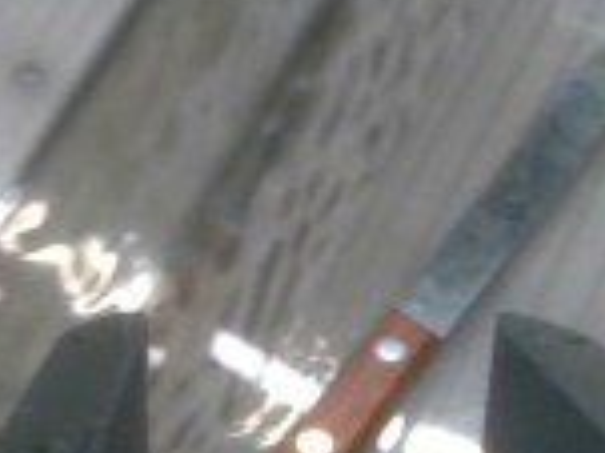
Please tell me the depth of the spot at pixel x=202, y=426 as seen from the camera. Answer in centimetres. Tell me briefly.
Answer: The depth of the spot at pixel x=202, y=426 is 19.2 centimetres.
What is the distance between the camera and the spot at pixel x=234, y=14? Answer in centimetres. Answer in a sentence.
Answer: In this image, the depth of the spot at pixel x=234, y=14 is roughly 19.5 centimetres.
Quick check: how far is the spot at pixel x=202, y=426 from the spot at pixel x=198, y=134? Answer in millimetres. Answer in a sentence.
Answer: The 3D distance between the spot at pixel x=202, y=426 and the spot at pixel x=198, y=134 comes to 66 millimetres.
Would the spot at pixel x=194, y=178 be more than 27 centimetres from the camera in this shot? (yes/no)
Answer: No
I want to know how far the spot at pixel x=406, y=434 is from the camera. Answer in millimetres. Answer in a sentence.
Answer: The camera is separated from the spot at pixel x=406, y=434 by 194 millimetres.
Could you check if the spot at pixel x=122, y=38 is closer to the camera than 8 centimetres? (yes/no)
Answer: No
